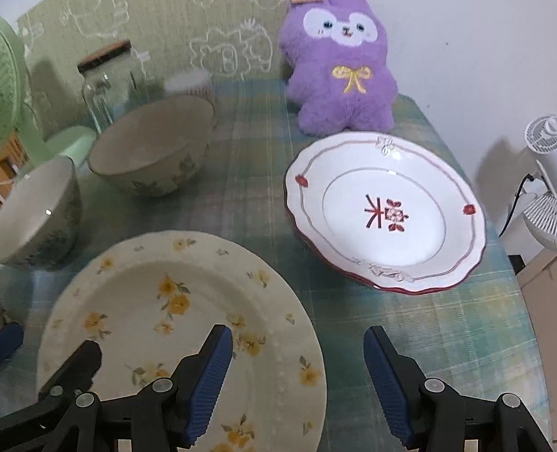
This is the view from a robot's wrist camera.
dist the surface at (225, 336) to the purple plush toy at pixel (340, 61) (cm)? 29.3cm
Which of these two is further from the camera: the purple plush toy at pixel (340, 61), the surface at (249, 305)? the purple plush toy at pixel (340, 61)
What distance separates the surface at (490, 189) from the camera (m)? 0.596m
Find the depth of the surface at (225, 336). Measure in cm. 10.2cm
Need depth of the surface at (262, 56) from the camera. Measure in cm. 37.1cm
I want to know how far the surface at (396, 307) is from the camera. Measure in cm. 18.4cm
